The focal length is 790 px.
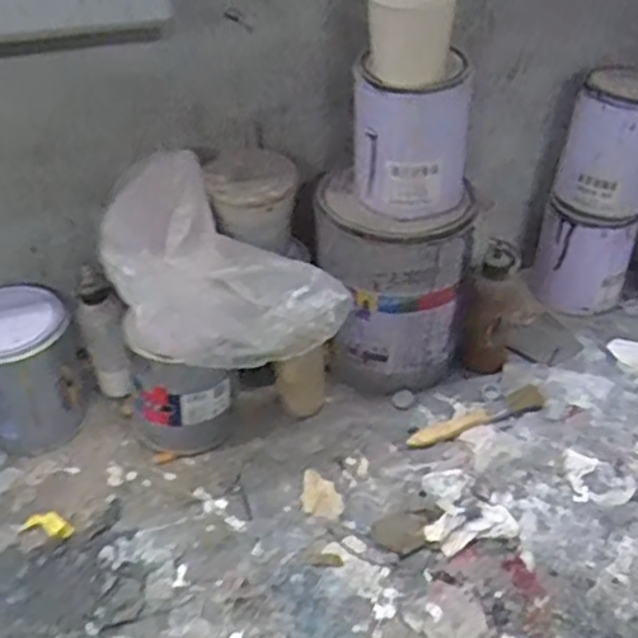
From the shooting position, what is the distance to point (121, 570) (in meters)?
0.695

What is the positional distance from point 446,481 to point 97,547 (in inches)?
12.82

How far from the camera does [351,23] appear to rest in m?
0.728

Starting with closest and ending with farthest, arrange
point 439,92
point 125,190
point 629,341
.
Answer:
point 439,92 < point 125,190 < point 629,341

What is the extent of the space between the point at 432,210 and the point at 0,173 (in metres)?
0.411

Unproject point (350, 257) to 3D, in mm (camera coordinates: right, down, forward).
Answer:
(30, -58, 751)

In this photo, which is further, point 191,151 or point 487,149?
point 487,149

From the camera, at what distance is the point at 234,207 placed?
73.4cm

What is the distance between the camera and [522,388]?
33.41 inches

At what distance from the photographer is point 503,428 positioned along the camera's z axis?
0.802 metres

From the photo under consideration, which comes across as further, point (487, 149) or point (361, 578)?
point (487, 149)

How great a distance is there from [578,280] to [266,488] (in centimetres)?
43.5

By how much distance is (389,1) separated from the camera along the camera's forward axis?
1.997 ft

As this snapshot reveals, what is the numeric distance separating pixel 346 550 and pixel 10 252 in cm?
43.8

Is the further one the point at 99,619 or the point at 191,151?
the point at 191,151

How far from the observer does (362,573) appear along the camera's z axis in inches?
27.08

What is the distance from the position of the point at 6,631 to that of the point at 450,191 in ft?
1.772

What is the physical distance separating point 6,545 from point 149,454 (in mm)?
152

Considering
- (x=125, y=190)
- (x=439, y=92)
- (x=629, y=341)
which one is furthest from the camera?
(x=629, y=341)

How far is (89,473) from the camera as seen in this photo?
78.0 cm

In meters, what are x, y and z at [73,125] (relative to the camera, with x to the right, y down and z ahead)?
(-0.231, -0.182, 0.745)

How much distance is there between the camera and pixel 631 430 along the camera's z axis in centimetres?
80.7

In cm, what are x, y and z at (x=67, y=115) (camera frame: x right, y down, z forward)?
(-23.4, -19.0, 73.7)
